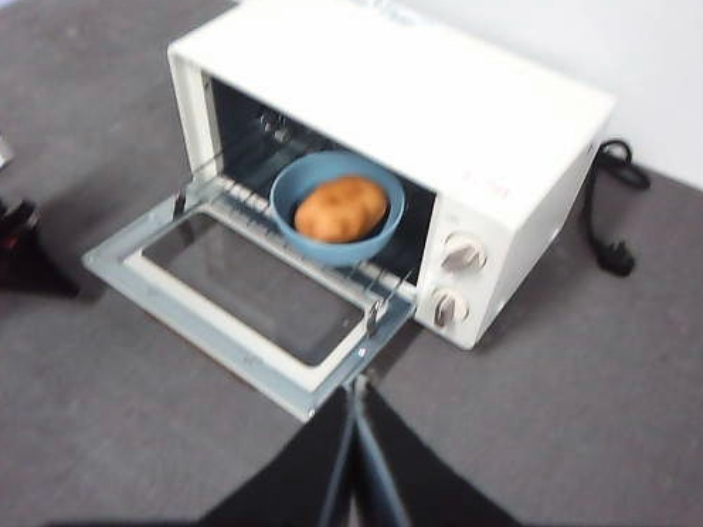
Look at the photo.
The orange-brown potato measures 8.3 cm across.
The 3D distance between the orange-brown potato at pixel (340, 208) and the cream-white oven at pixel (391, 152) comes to 7.2 cm.
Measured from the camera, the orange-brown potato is 55.2 cm away.
